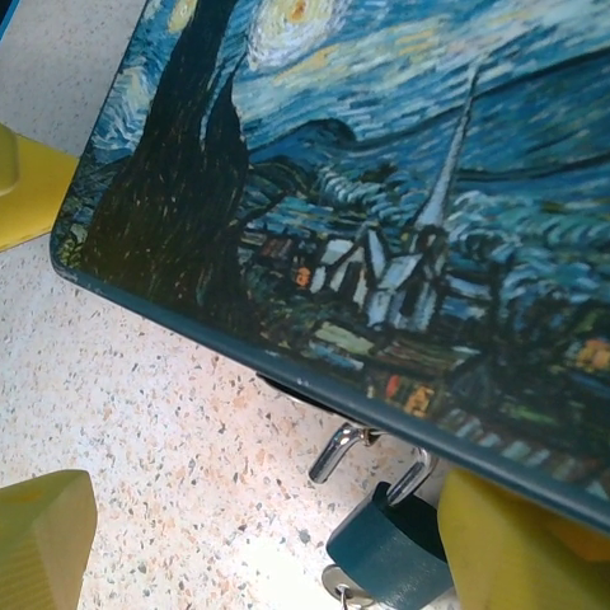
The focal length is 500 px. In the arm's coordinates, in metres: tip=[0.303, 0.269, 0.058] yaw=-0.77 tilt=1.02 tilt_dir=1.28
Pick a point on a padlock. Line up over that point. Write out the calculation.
Padlock: pixel (388, 547)
Where the gripper would land: (354, 499)
Error right in the image ≈ 0.008 m
Error up in the image ≈ -0.010 m
Image right, in the arm's axes = (cos(yaw), sin(yaw)) = (cos(-0.77), sin(-0.77)) = (0.718, -0.696)
Image up, in the arm's axes = (-sin(yaw), cos(yaw)) = (0.696, 0.718)
Move = error right × image right + error up × image up = 0.008 × (0.718, -0.696) + (-0.010) × (0.696, 0.718) = (-0.001, -0.013) m
Goal = tip + move = (0.303, 0.269) + (-0.001, -0.013) = (0.302, 0.256) m
Distance to move = √((-0.001)² + (-0.013)²) = 0.013 m
Lined up before moving (within 0.02 m)? 0.013 < 0.02, so yes
